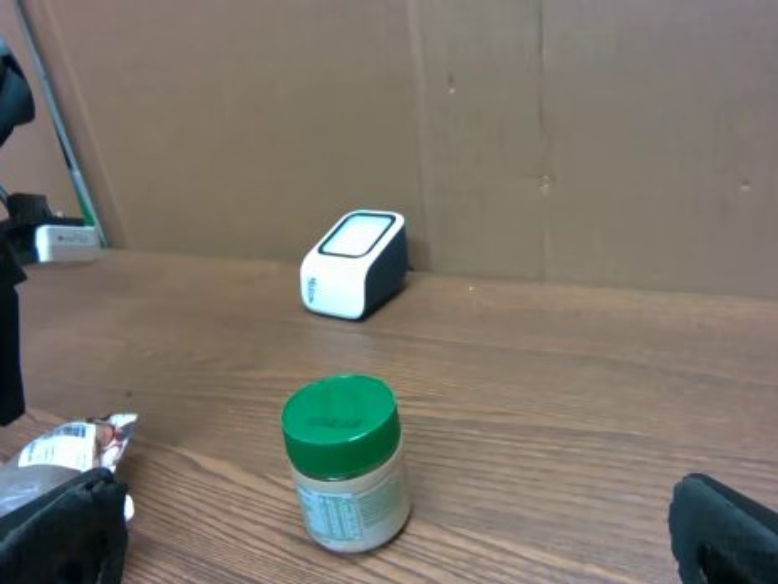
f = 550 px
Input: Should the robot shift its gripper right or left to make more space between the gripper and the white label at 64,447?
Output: Right.
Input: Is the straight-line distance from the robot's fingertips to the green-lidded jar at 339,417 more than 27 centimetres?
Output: No.
